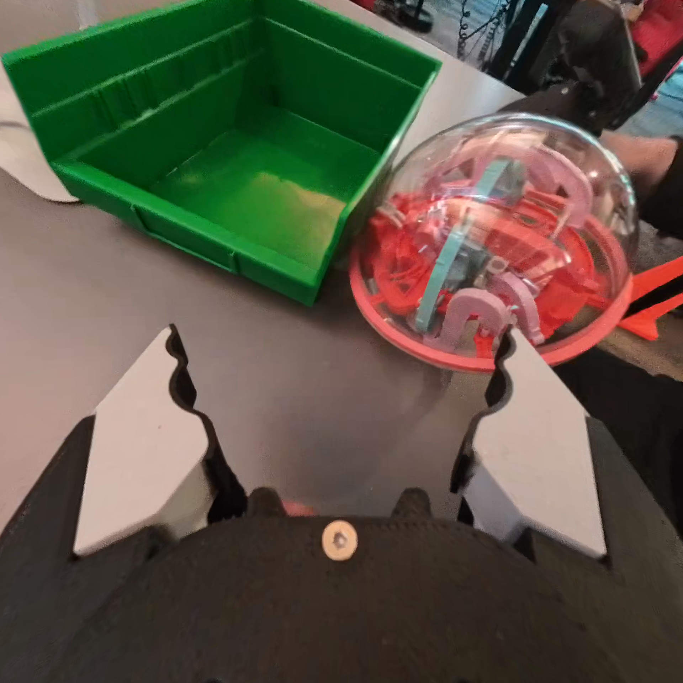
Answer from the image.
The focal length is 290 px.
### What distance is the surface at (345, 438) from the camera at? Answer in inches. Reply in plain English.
That's 8.0in.

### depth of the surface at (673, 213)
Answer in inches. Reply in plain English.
Around 12.8in.

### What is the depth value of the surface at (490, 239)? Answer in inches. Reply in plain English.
Maybe 5.7in.

